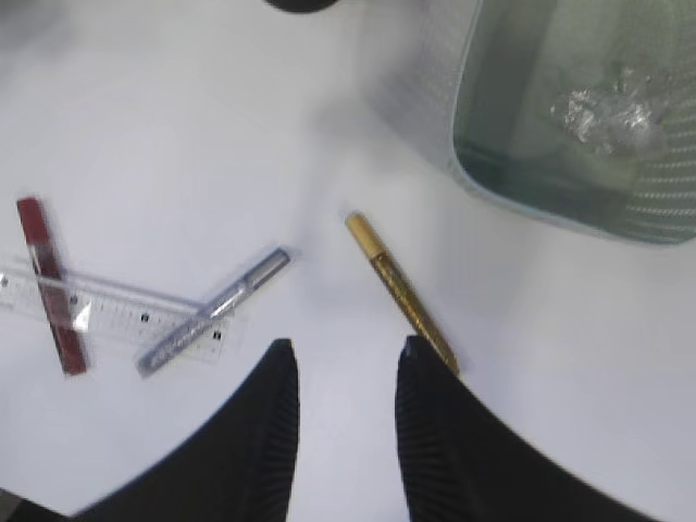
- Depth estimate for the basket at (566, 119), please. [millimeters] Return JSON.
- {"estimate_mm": 363}
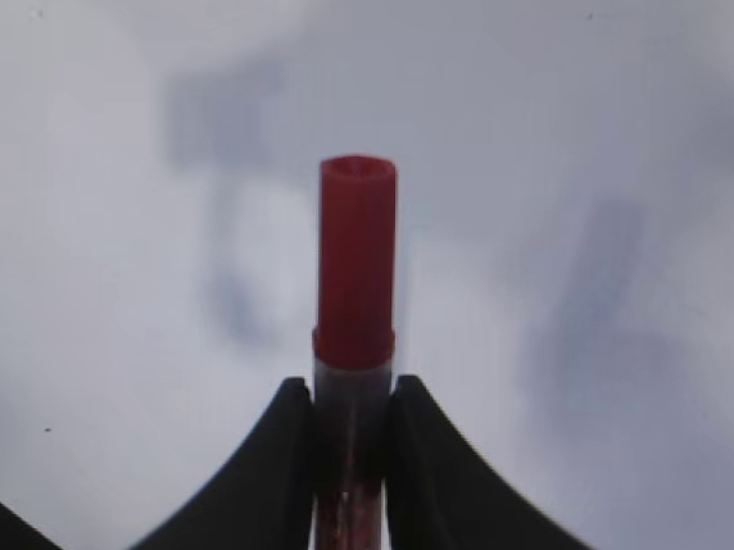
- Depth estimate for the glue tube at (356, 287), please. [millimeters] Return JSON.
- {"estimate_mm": 100}
